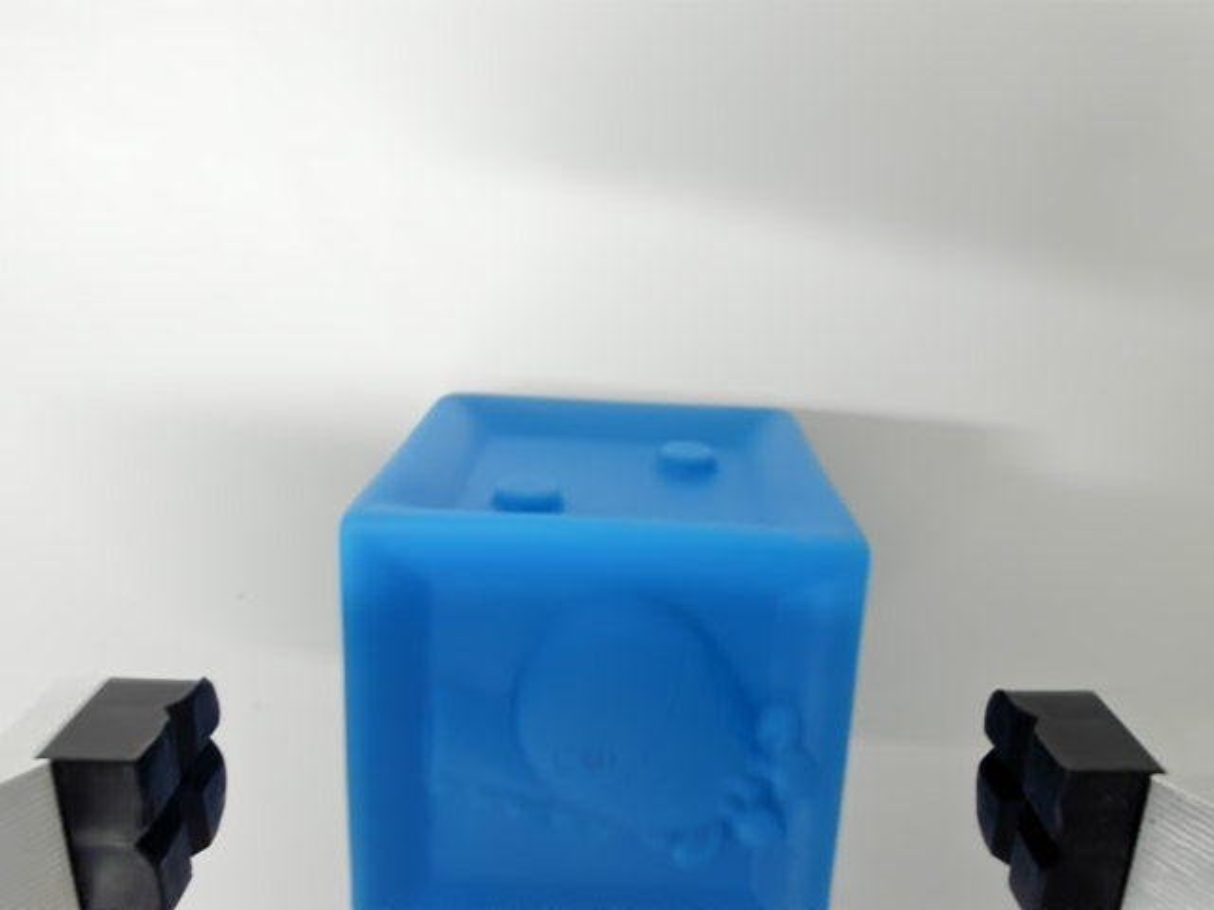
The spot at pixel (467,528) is 50 millimetres above the table.
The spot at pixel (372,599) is 51 millimetres above the table.
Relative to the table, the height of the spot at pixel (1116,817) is 64 millimetres.
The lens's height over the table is 142 millimetres.
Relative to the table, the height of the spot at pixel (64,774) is 65 millimetres.
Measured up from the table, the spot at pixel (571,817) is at 51 millimetres.
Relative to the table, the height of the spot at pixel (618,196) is 0 millimetres.
